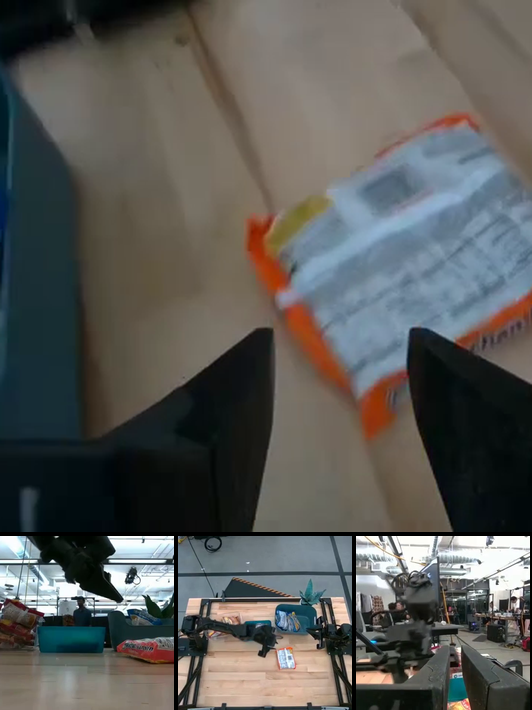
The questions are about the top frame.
Query: How far does the hand need to go straight ahead to be even with the orange packet at (436,253)? Measure in mm. Tell me briefly.
Result: About 97 mm along the axis.
Query: What's the horizontal offset of the orange packet at (436,253) from the tool tip in this view? Measure in mm. Tell me briefly.
Result: For the orange packet at (436,253): 44 mm to the right.
